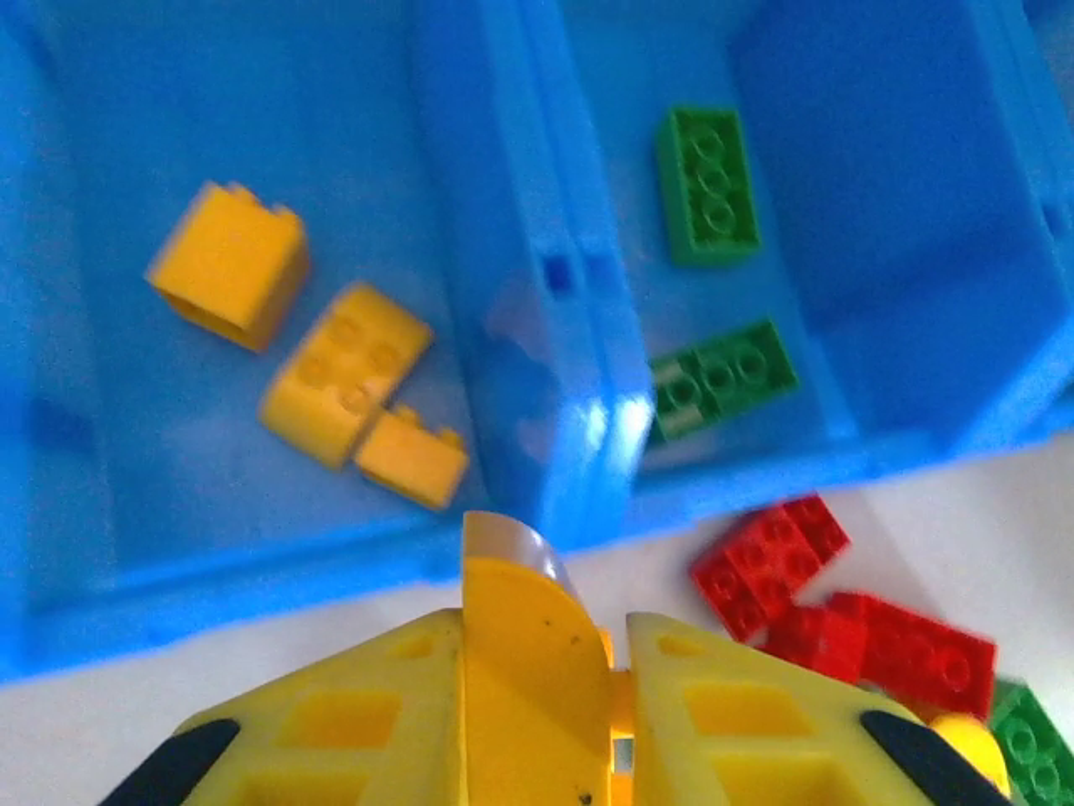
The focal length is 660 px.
[request] Am I right that the green brick at column 710, row 214 is wider than 0.7 inches? Yes or no?
[reply] Yes
[request] What depth would a depth sensor at the camera report for the green brick at column 710, row 214 (inches)? Round it. Reply in plain English.
[reply] The green brick at column 710, row 214 sits 11 inches from the camera.
